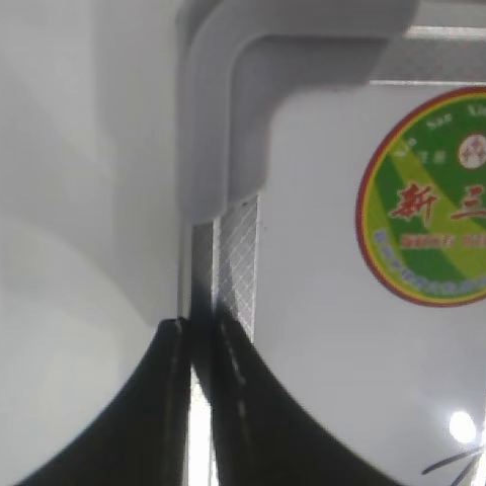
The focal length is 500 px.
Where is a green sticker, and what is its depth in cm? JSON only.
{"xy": [446, 197], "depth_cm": 12.2}
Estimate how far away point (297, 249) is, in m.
0.123
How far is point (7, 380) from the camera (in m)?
0.125
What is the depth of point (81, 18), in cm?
10.4
